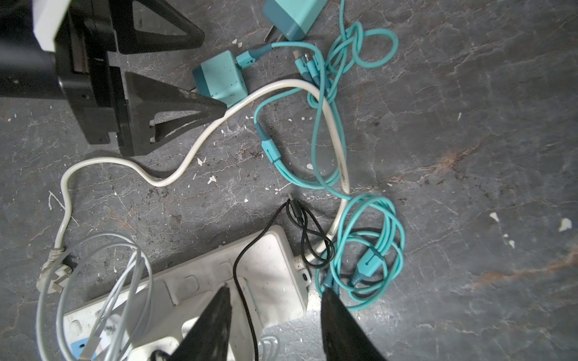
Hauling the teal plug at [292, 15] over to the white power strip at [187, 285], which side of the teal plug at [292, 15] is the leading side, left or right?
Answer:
Left.
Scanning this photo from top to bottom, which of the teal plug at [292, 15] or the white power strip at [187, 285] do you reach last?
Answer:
The white power strip.
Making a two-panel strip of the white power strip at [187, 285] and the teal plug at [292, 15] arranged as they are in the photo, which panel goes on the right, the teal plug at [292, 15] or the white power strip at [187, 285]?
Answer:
The teal plug.
